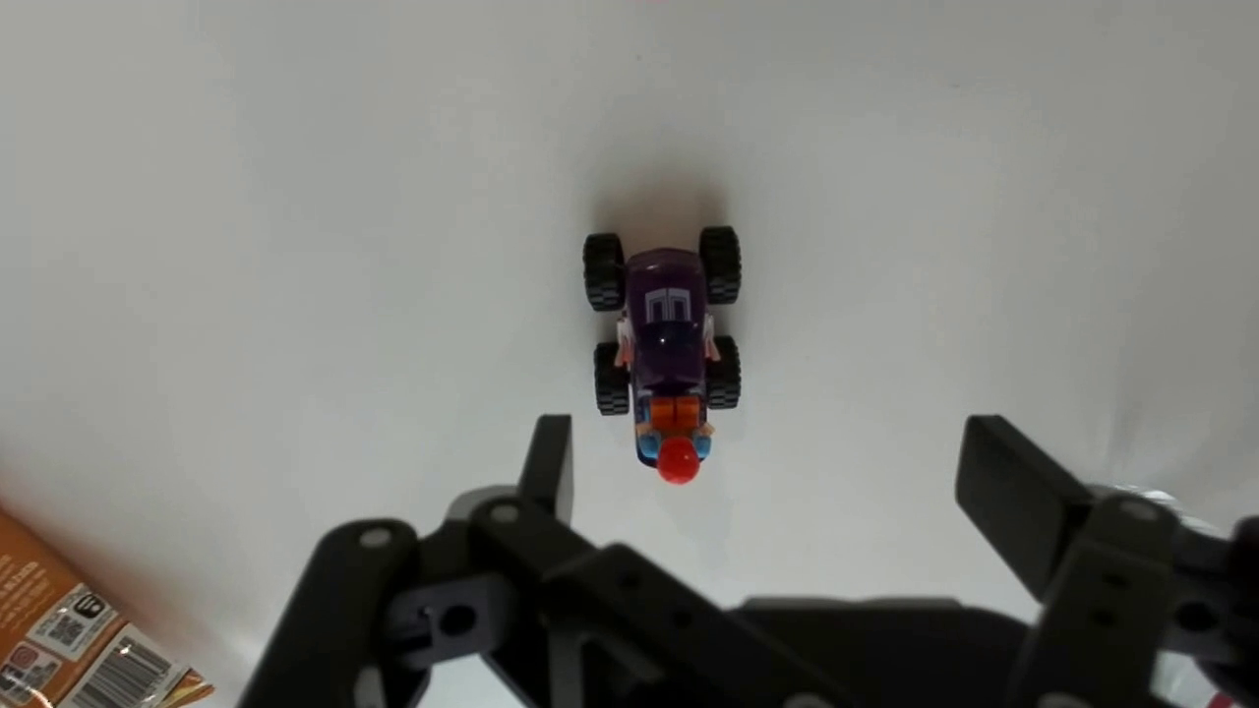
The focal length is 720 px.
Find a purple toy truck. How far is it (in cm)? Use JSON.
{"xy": [666, 370], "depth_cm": 23.5}
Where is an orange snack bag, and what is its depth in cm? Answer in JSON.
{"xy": [81, 662], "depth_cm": 28.6}
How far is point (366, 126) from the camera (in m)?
0.252
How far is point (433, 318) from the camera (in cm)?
27.5
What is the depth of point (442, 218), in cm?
26.3
